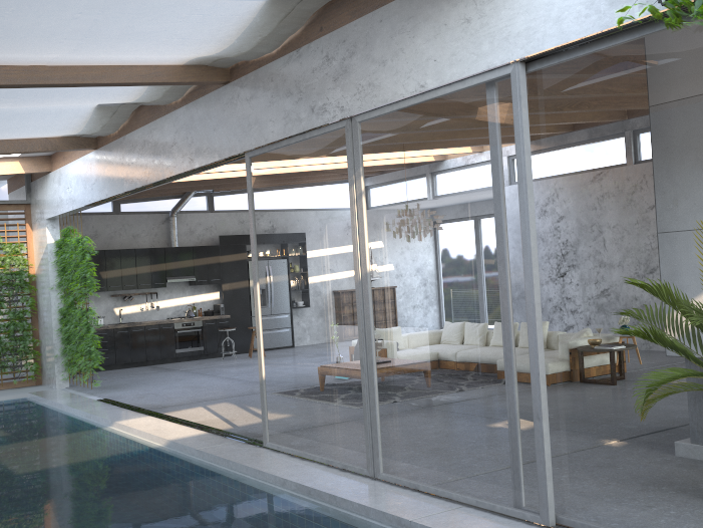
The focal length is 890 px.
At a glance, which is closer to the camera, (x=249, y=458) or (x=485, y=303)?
(x=485, y=303)

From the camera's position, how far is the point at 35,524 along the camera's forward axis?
6.31 metres

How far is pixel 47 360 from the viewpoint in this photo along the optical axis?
14832mm

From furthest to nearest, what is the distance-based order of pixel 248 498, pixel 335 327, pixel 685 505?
1. pixel 335 327
2. pixel 248 498
3. pixel 685 505

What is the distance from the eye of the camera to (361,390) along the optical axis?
6806 mm

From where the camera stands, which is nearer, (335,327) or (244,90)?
(335,327)

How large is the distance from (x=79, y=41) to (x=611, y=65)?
4.01 m

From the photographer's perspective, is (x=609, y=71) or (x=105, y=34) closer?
(x=609, y=71)

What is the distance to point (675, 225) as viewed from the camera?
4.43 metres

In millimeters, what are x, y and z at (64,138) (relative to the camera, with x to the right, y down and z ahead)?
(-3778, -1659, 11808)

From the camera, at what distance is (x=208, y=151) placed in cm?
895

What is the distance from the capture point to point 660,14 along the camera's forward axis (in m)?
4.29

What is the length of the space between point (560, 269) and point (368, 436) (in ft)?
7.64

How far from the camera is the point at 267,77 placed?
7814 millimetres

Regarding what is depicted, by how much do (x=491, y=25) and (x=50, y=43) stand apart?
11.0ft

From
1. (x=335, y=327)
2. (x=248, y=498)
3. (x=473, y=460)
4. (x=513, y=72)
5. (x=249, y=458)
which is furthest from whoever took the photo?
(x=249, y=458)

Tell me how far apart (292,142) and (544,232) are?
2.94 m

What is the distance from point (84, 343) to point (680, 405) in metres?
10.5

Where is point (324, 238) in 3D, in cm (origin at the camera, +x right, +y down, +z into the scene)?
(-22, -21, 716)

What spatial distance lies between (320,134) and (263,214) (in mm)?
1228

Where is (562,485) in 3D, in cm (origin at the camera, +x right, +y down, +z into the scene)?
(123, 129, 518)

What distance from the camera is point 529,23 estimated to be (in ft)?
16.7

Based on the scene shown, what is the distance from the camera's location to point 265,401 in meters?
8.19
